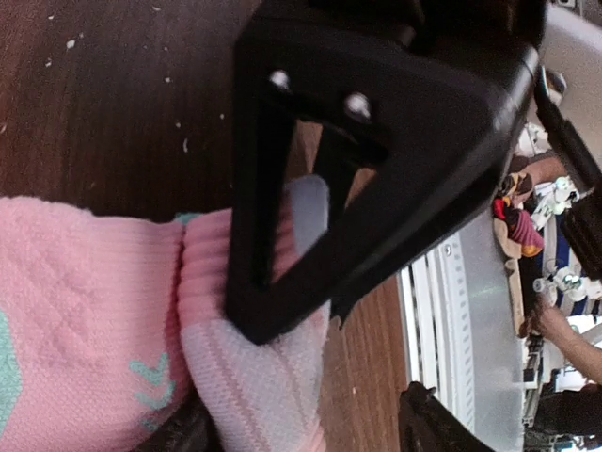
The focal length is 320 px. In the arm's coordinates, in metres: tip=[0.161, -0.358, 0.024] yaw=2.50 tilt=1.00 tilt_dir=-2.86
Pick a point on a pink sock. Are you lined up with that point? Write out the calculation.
Pink sock: at (95, 374)
Where the gripper would land if it went straight down: (265, 388)
Error right in the picture: about -0.065 m
Error up in the picture: about 0.008 m
Picture right, in the arm's axes = (cos(yaw), sin(yaw)) = (cos(2.50), sin(2.50)) = (-0.801, 0.598)
Picture up, in the arm's axes = (-sin(yaw), cos(yaw)) = (-0.598, -0.801)
Move = error right * picture right + error up * picture up = -0.065 * (-0.801, 0.598) + 0.008 * (-0.598, -0.801) = (0.047, -0.045) m
New position = tip + move = (0.161, -0.358) + (0.047, -0.045) = (0.208, -0.403) m
Distance to move = sqrt(0.047^2 + (-0.045)^2) = 0.065 m
Lined up (within 0.02 m)? 0.065 >= 0.02, so no
